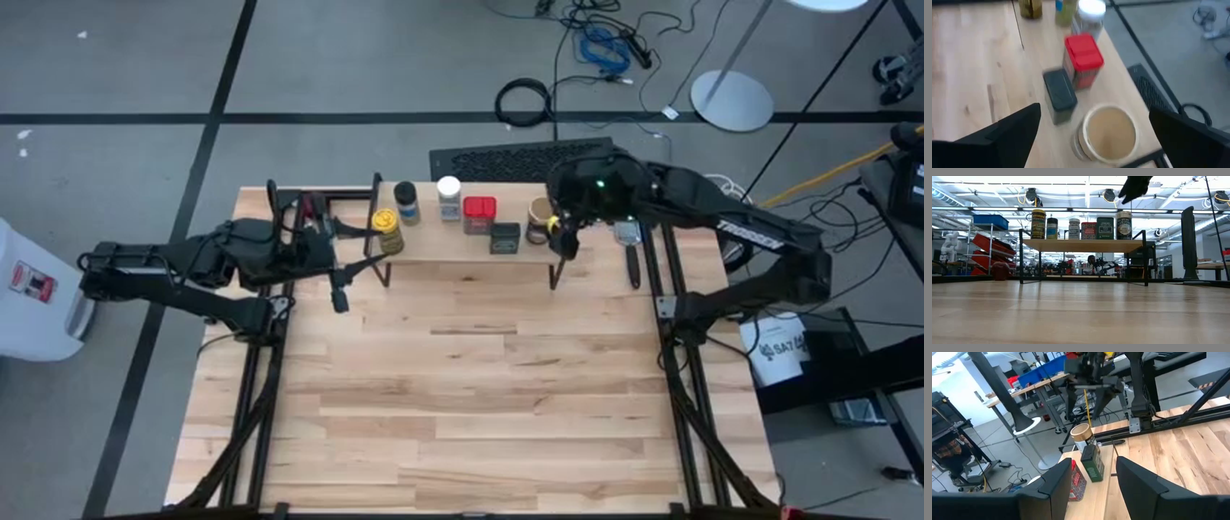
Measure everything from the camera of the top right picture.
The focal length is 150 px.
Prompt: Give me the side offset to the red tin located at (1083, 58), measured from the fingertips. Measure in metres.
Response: Left by 0.008m.

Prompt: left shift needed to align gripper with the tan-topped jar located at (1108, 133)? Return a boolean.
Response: False

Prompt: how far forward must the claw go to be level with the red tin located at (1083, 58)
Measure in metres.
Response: About 0.122m.

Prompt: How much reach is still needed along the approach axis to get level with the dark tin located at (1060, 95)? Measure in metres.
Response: About 0.073m.

